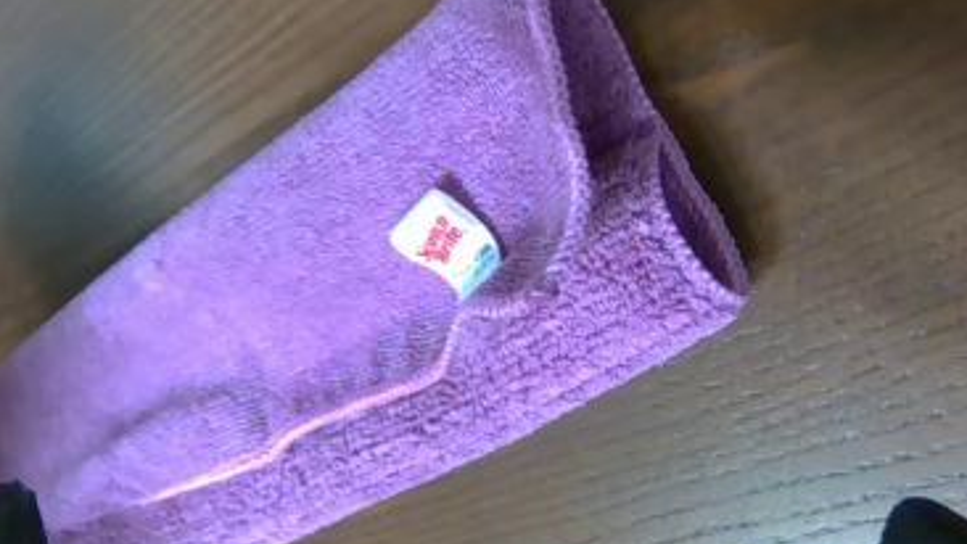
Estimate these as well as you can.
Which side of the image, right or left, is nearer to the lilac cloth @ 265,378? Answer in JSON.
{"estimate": "left"}
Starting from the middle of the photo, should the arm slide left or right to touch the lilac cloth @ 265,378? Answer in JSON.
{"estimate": "left"}
